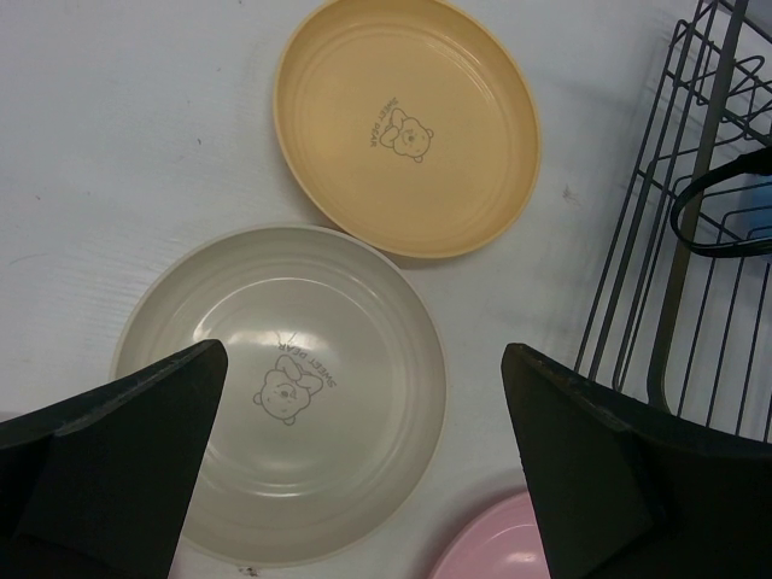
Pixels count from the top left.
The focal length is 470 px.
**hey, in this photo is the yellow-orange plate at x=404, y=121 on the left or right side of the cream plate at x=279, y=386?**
Right.

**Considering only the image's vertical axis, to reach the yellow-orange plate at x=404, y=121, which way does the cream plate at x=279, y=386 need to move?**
Up.

